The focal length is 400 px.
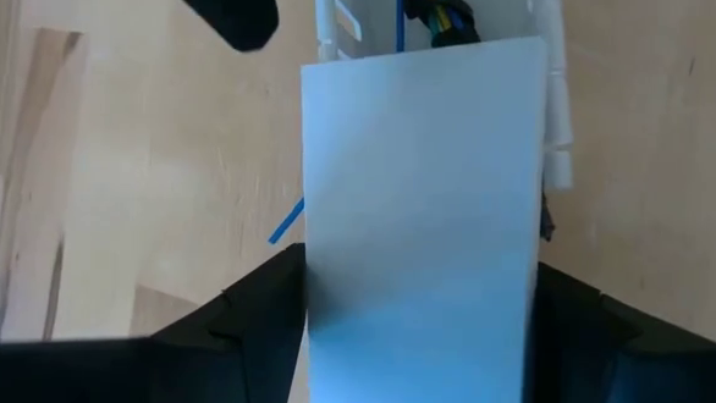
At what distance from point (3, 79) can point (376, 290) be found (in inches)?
8.10

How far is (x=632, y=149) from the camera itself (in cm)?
10.8

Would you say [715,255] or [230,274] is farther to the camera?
[230,274]

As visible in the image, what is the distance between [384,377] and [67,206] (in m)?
0.154

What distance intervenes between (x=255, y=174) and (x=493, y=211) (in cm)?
9.1

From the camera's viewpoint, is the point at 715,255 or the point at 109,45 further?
the point at 109,45

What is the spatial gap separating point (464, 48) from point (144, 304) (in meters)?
0.145

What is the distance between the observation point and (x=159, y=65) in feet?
0.506

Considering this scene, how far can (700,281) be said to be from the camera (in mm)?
102

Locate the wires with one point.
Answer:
[444, 11]

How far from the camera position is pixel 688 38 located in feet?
0.341

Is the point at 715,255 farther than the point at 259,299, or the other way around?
the point at 715,255

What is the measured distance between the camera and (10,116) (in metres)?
0.178

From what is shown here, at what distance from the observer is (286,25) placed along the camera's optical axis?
139 mm

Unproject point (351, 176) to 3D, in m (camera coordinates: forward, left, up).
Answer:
(0.083, 0.001, 0.005)

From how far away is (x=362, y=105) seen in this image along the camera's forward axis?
8.1 cm

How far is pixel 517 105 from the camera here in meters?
0.071

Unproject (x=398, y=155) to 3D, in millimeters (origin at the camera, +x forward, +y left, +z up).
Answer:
(80, -8, 9)
